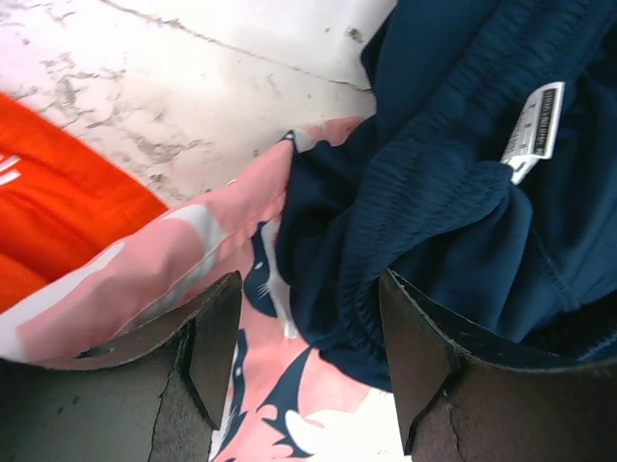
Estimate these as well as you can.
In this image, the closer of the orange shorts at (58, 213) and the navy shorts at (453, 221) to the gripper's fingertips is the navy shorts.
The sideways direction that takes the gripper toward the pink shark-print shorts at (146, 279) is left.
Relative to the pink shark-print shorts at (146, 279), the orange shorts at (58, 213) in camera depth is farther.
